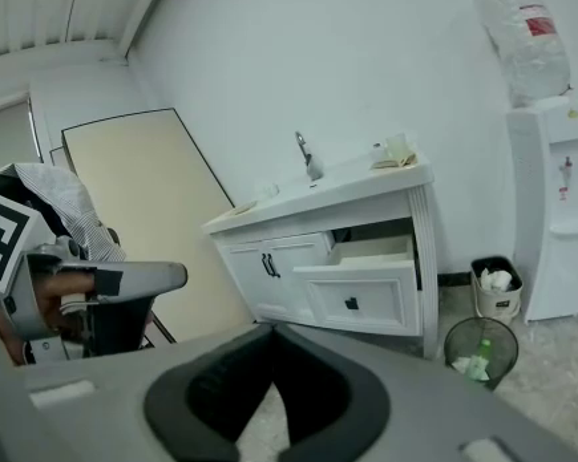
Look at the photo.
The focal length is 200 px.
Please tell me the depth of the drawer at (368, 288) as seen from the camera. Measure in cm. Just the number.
43.2
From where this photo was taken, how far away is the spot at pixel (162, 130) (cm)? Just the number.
127.4
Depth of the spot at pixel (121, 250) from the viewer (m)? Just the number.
0.375
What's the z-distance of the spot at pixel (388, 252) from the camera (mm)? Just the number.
596
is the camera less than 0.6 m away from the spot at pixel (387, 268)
yes
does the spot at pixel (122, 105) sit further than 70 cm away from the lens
yes
